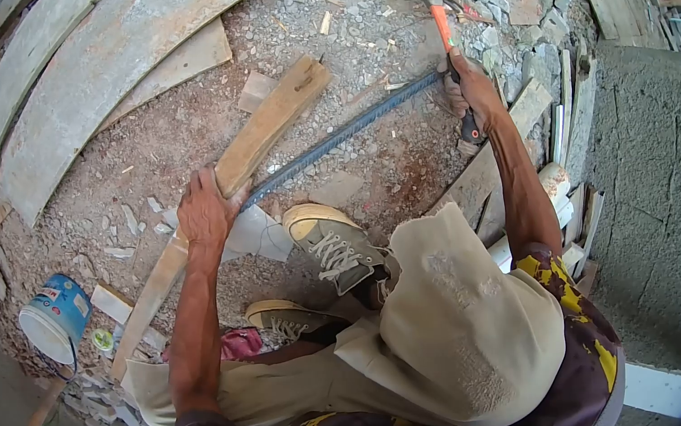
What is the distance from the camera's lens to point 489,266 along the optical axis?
159 mm

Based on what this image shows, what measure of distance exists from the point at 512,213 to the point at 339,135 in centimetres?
29.6

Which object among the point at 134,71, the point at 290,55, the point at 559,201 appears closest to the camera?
the point at 134,71

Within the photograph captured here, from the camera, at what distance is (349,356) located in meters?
0.252

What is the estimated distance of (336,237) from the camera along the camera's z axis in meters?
0.503

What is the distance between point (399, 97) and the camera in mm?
422

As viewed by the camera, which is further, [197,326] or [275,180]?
[275,180]

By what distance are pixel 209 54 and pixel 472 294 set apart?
0.435 m

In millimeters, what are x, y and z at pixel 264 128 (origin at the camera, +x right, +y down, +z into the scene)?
(-103, -116, 357)

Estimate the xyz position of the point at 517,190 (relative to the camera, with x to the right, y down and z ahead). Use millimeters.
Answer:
(250, -28, 331)

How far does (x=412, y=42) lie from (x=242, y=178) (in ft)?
1.238

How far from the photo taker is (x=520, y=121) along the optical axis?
46.1cm

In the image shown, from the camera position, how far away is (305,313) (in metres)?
0.585

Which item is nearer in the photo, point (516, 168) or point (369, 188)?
point (516, 168)

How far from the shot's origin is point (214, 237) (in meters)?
0.387

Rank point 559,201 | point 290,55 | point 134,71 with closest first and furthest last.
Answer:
1. point 134,71
2. point 290,55
3. point 559,201

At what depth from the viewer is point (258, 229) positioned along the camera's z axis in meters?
0.510

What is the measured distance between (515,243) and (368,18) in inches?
17.18

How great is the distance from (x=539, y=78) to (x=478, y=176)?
0.287 meters

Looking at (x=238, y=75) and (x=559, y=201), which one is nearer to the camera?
(x=238, y=75)

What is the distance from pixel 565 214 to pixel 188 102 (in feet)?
2.790

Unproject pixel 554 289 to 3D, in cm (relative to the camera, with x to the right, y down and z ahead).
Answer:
(21.1, 7.7, 20.4)

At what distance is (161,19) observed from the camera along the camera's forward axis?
259 mm
